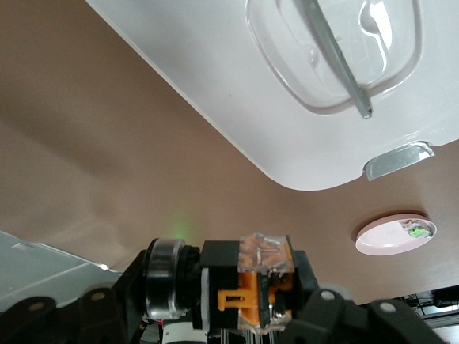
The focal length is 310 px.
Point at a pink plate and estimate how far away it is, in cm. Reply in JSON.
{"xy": [396, 233], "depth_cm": 70.4}
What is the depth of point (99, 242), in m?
0.716
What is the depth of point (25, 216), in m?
0.623
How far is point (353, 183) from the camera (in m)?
0.573
